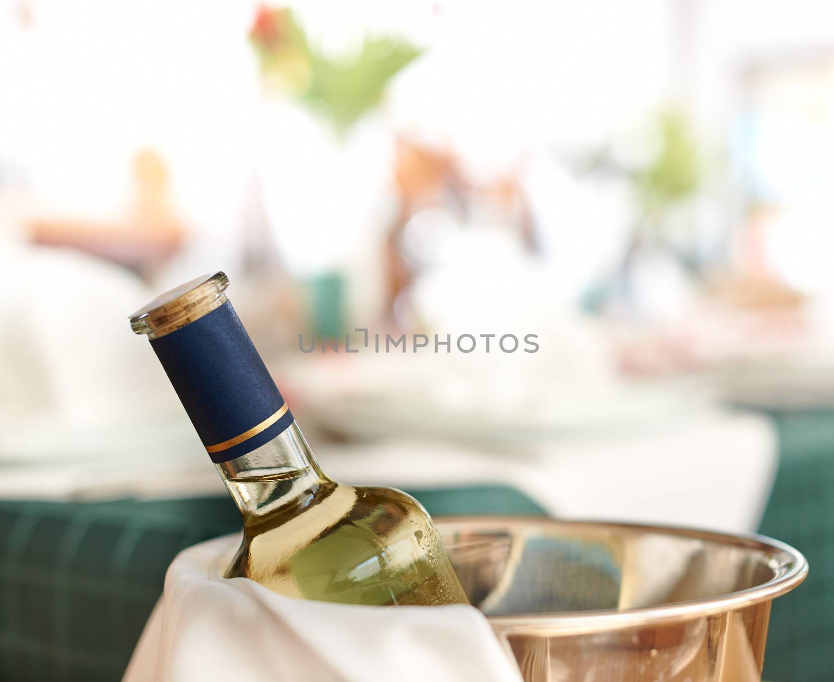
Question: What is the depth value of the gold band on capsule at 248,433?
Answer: Roughly 458 mm

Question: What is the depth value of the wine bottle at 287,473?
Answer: Roughly 478 mm

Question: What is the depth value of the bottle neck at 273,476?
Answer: Roughly 475 mm

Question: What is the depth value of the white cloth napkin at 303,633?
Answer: Roughly 408 mm

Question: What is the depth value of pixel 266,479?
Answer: Roughly 475 mm

